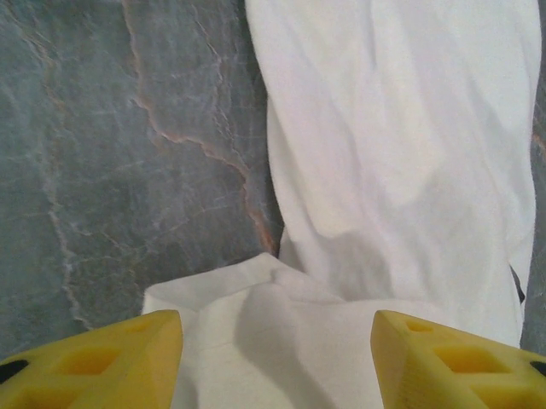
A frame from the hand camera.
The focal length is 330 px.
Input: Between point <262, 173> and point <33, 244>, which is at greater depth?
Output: point <262, 173>
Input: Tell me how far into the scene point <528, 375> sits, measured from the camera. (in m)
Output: 0.060
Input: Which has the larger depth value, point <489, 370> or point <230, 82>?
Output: point <230, 82>
